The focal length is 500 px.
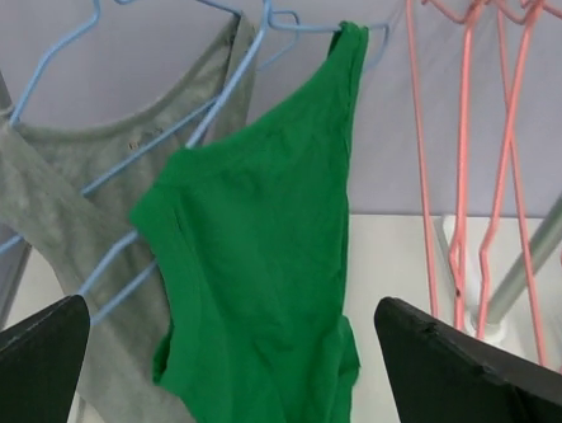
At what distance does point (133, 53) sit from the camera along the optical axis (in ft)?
1.850

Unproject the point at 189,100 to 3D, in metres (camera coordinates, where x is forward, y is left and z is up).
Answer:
(0.420, 0.078, 0.093)

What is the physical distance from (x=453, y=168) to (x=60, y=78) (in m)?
0.534

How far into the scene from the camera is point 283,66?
1.929 ft

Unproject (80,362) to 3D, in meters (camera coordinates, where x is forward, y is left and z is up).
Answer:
(0.139, 0.059, -0.044)

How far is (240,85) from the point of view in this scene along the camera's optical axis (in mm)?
445

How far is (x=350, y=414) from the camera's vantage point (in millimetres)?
566

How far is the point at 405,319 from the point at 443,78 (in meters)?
0.537

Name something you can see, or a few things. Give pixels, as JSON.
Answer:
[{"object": "blue hanger", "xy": [296, 29]}]

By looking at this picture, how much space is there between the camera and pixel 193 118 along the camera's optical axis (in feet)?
1.409

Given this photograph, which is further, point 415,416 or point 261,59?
point 261,59

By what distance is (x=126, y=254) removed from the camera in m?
0.396

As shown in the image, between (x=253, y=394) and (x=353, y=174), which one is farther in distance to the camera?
(x=353, y=174)

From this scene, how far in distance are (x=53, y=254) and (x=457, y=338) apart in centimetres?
31.7

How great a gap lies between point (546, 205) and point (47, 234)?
72.6cm

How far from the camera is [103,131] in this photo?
361 millimetres

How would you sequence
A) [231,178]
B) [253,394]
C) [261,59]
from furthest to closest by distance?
[261,59]
[253,394]
[231,178]

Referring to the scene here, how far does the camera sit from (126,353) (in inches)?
18.04
